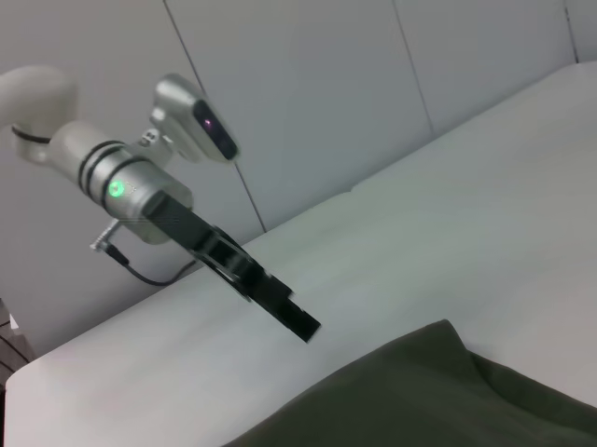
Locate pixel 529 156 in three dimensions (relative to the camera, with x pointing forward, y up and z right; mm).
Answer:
(794, 95, 314)

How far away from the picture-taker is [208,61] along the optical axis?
2.919 feet

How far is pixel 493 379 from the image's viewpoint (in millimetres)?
397

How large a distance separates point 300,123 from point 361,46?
17.8 cm

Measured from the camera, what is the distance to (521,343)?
424mm

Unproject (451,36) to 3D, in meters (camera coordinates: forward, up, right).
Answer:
(1.072, 0.356, 0.277)

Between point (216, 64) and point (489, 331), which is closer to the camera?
point (489, 331)

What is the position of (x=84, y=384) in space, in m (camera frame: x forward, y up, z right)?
(0.670, -0.187, -0.257)

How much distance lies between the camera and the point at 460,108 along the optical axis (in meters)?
1.106

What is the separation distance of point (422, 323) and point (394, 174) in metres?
0.508

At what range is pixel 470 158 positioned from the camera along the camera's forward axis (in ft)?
2.910

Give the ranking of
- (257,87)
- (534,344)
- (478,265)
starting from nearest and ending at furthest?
(534,344)
(478,265)
(257,87)

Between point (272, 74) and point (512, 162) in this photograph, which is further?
point (272, 74)

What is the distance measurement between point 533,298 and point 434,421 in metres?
0.152

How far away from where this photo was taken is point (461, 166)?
0.871 meters

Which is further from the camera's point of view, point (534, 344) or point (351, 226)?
point (351, 226)

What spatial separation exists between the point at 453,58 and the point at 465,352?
0.786m

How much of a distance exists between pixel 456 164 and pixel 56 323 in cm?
65.4

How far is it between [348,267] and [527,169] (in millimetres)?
278

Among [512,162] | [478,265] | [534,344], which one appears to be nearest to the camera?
[534,344]

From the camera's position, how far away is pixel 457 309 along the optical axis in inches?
19.61

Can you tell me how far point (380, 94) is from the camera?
1.026 meters

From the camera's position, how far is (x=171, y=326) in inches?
28.88
